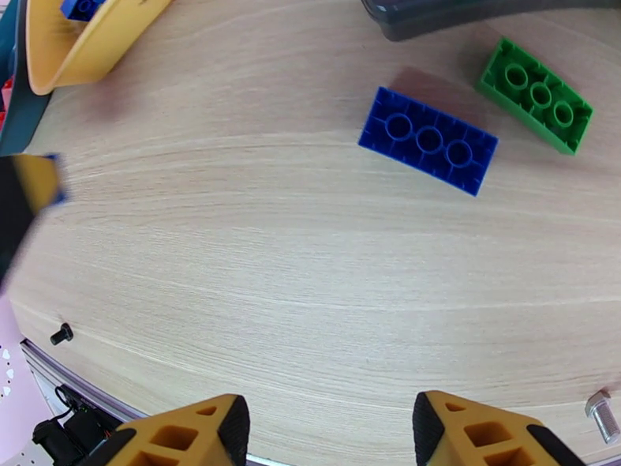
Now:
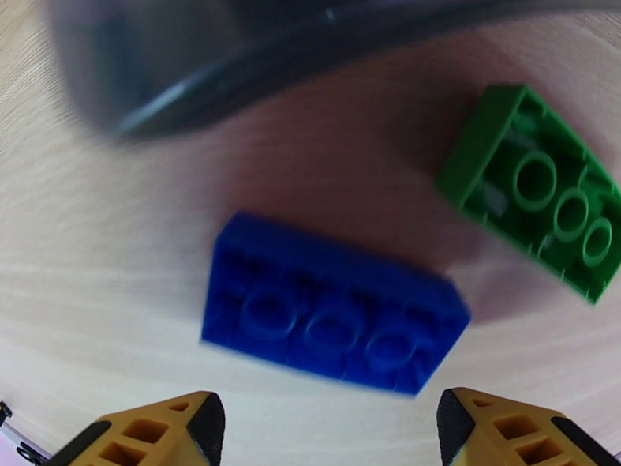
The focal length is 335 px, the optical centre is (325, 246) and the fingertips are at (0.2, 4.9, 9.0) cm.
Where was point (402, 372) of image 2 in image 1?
[466, 180]
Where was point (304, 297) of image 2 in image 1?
[415, 122]
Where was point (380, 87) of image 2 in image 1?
[448, 47]
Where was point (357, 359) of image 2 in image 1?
[441, 163]
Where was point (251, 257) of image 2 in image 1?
[394, 95]
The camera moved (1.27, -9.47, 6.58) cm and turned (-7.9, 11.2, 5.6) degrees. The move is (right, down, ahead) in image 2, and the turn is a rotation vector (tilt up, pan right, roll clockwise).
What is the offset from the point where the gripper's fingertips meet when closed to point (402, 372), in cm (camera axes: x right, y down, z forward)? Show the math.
Match in image 1: (466, 180)
Lens distortion: small
With the camera's turn undone = (466, 180) rotated by (7.9, -11.2, -5.6) degrees = (389, 125)
Parallax in y = 125 - 372 = -247 px
Pixels from centre = 125 - 246 = -121 px
Depth = (focal length * move down - pixels from centre * move ahead) / parallax = (335 * (-9.47) - (-121) * 6.58) / (-247) = (-3172.45 - (-796.18)) / (-247) = -2376.27 / (-247) = 9.6 cm
Right of the camera ~ 2.4 cm
Down from the camera ~ 3.9 cm
From the fingertips = (right, down, depth) - fingertips = (2.4, 3.9, 9.6) - (0.2, 4.9, 9.0) = (2.2, -1.0, 0.6) cm
Between the fingers? maybe
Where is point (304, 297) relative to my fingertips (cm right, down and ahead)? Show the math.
Match in image 1: (415, 122)
Lens distortion: too large to triangulate
Depth by eye ~ 7.9 cm
Right of the camera = (x - centre x) * depth / focal length = (304 - 325) * 7.9 / 335 = -0.5 cm
Down from the camera = (y - centre y) * depth / focal length = (297 - 246) * 7.9 / 335 = 1.2 cm
From the fingertips = (right, down, depth) - fingertips = (-0.5, 1.2, 7.9) - (0.2, 4.9, 9.0) = (-0.7, -3.7, -1.1) cm
Between the fingers? no
